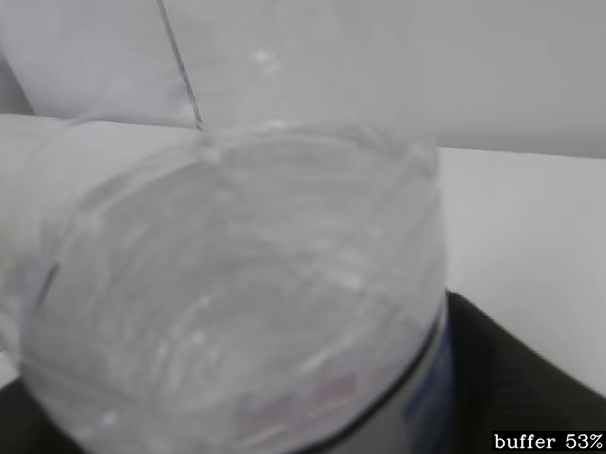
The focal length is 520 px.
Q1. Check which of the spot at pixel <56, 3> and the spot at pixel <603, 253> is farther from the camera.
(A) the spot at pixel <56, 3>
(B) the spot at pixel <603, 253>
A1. A

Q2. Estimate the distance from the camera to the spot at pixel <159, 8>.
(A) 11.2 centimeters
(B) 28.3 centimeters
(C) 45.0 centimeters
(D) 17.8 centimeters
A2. C

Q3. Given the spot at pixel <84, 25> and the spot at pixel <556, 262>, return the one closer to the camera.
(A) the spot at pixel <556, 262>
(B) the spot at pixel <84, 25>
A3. A

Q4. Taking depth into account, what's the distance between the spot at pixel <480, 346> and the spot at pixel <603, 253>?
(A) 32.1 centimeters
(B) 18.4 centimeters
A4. B

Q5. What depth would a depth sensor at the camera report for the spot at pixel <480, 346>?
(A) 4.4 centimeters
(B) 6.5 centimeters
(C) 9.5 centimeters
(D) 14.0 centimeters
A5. C

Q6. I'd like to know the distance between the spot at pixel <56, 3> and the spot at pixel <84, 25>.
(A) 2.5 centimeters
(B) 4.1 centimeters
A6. B

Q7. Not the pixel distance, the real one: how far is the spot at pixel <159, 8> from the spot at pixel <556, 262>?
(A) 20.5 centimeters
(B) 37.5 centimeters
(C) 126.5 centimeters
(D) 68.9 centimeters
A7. B

